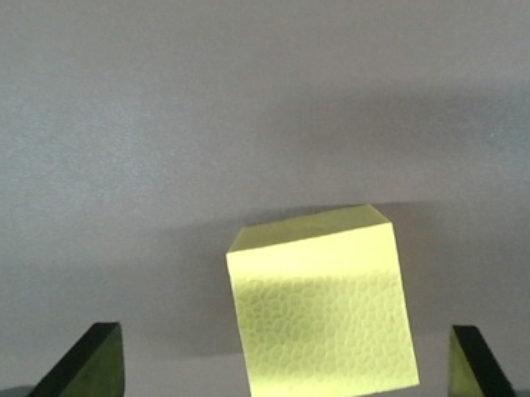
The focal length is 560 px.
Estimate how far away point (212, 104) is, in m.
0.257
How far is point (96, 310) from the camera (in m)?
0.256
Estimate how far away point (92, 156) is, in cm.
25.5
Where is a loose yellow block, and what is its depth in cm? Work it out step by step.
Pixel: (323, 307)
Edges: (237, 324), (404, 292)
Size in the image = sqrt((404 - 237)^2 + (324 - 292)^2) = 170 px
Actual size ≈ 6.0 cm
Depth = focal length * actual size / size in the image = 560 * 6.0 / 170 = 19.8 cm
